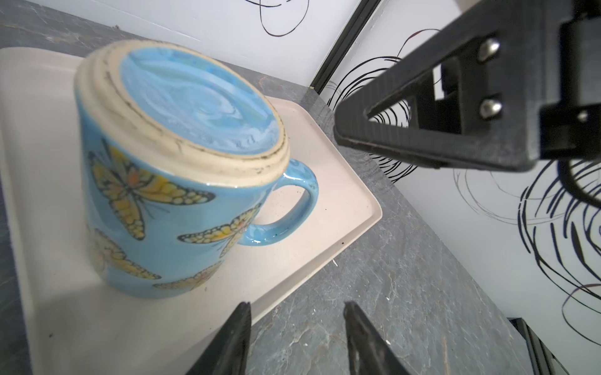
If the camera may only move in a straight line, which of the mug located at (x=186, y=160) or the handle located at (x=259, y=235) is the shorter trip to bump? the mug
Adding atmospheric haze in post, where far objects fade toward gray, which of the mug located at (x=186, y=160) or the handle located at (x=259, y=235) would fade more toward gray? the handle
